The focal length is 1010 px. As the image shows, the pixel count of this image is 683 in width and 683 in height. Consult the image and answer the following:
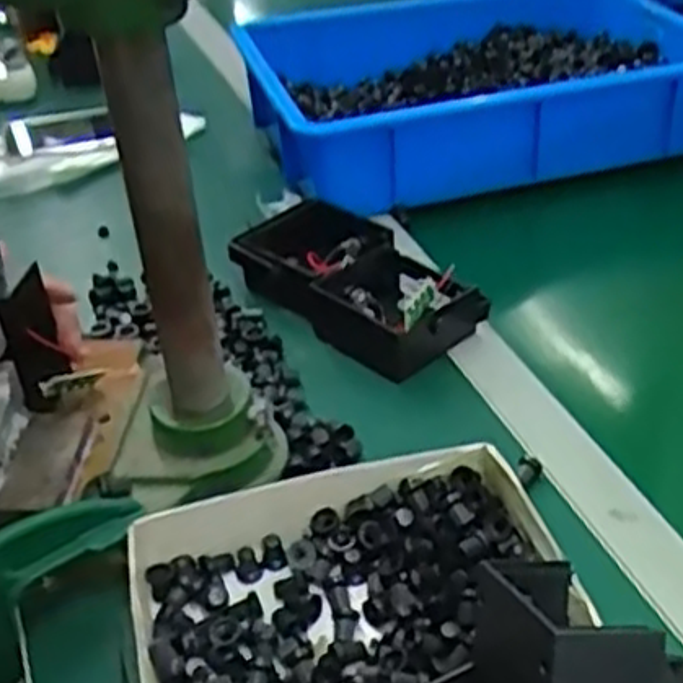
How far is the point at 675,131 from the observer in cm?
85.4

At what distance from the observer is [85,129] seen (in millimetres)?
1002

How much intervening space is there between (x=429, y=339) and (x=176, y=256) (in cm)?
20.5

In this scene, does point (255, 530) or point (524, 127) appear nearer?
point (255, 530)

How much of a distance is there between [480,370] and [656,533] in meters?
0.16

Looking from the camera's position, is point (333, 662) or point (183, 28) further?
point (183, 28)

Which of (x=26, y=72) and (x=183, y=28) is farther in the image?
(x=26, y=72)

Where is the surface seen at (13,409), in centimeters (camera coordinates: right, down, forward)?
(-18.1, 3.8, 56.8)

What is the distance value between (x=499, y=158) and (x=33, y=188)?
0.40 meters

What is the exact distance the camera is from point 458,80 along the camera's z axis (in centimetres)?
97.6

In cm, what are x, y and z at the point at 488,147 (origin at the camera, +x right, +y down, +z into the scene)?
(11.9, -15.8, 81.2)

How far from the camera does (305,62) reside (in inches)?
37.47

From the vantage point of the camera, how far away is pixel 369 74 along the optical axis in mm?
1005

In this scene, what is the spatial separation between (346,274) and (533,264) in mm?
262

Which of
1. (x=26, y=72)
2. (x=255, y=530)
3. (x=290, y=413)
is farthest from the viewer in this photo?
(x=26, y=72)

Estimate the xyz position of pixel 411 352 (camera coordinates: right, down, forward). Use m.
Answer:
(0.045, 0.007, 0.648)

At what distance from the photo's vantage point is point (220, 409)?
0.56m

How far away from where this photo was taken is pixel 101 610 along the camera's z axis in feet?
1.70

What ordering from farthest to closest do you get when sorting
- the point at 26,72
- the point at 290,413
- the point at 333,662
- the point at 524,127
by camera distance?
the point at 26,72
the point at 524,127
the point at 290,413
the point at 333,662

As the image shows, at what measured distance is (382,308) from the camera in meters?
0.72

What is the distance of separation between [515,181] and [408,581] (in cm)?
43.8

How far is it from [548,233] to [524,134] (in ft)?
0.36

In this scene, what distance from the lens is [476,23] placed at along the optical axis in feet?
3.39
